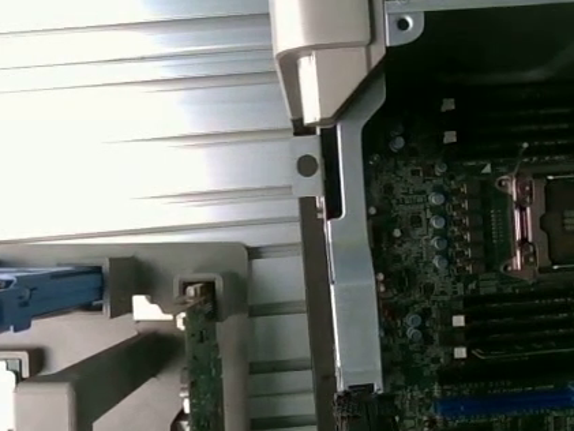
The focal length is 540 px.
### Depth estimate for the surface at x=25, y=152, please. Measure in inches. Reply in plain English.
It's roughly 15.4 inches from the lens.

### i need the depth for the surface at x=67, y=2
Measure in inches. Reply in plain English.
15.4 inches from the camera.

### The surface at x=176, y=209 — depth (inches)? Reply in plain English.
I'd estimate 14.9 inches.

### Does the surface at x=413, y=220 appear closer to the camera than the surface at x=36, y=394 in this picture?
No

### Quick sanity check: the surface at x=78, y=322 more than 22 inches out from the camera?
No

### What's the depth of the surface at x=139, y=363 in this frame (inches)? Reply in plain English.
Its depth is about 13.3 inches.

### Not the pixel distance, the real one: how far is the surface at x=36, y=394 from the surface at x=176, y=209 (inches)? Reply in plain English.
Just about 6.7 inches.

